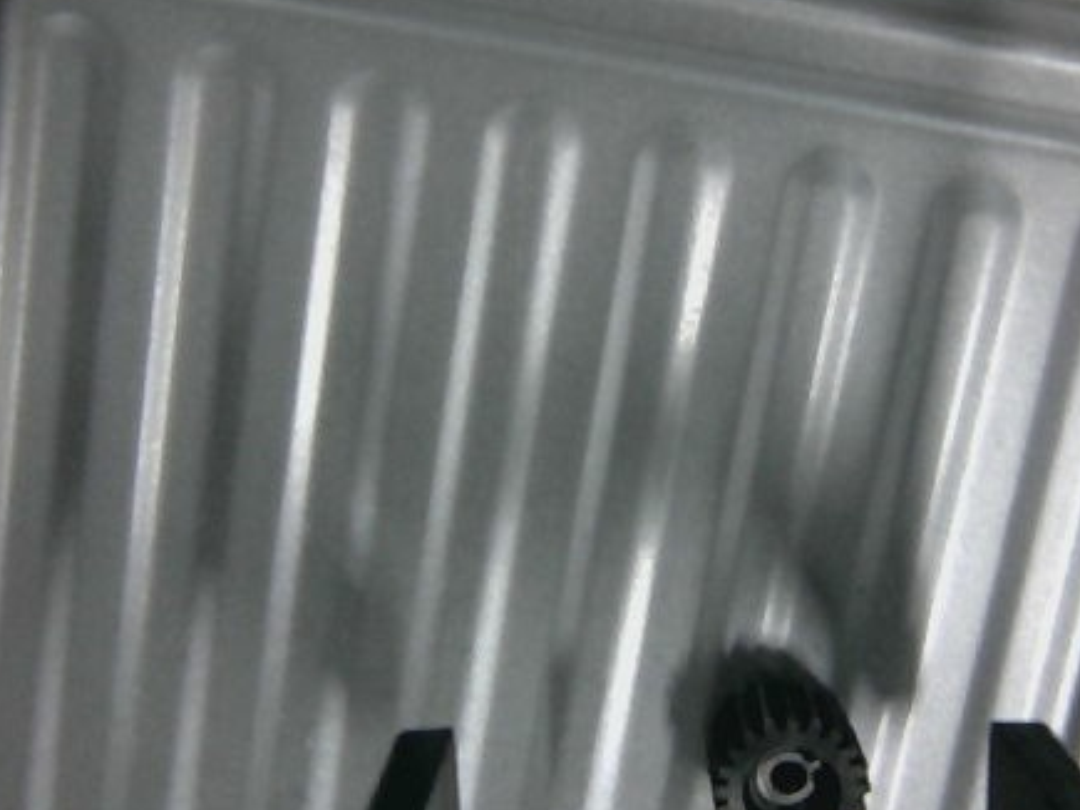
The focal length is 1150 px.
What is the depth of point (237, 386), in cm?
15.6
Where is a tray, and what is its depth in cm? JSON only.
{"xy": [425, 284], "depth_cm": 15.4}
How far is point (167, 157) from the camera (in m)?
0.15
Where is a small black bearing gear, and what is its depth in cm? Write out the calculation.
Position in the image: (790, 781)
Opposite edges: (708, 755), (862, 755)
Span in pixels = 862 − 708 = 154 px
Real span ≈ 2.1 cm
Distance from the camera = focal length × real span ÷ span in pixels = 1150 × 2.1 ÷ 154 = 15.7 cm
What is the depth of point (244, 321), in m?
0.15
